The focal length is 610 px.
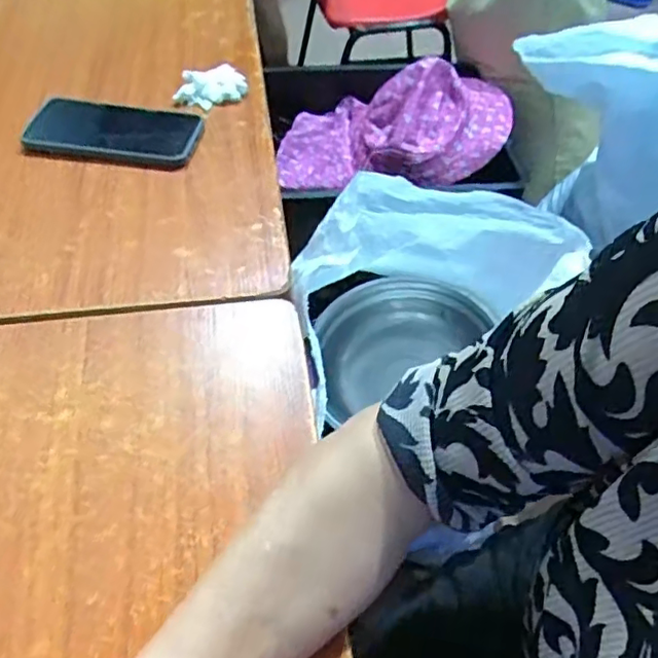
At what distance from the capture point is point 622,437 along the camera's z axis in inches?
9.94

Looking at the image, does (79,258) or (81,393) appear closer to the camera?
(81,393)

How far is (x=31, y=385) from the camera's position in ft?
1.41

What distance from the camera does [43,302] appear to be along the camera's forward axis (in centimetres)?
47.5

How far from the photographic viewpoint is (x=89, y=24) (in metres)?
0.80

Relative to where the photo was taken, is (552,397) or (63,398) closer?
(552,397)

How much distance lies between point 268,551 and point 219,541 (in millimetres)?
63

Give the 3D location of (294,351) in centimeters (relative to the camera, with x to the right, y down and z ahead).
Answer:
(-2.6, 1.7, 46.0)

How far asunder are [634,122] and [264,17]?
76.8 cm

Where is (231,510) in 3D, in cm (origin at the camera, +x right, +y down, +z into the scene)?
(-6.0, 11.2, 37.9)

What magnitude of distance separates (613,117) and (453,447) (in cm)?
90.6

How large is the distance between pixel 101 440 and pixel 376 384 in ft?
1.12

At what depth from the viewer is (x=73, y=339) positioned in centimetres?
45.4

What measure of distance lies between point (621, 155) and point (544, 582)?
976 mm

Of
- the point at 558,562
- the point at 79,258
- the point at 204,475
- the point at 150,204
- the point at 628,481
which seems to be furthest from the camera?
the point at 150,204

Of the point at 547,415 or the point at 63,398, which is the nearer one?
the point at 547,415

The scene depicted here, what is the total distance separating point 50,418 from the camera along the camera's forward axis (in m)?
0.41

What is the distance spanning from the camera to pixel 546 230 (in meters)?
0.60

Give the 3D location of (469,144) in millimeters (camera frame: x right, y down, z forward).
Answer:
(261, -344, 1143)

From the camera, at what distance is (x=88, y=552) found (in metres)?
0.36

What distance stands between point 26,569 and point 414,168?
0.93m

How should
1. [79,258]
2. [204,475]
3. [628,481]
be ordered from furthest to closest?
1. [79,258]
2. [204,475]
3. [628,481]

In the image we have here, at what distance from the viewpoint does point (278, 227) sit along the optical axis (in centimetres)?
53.2
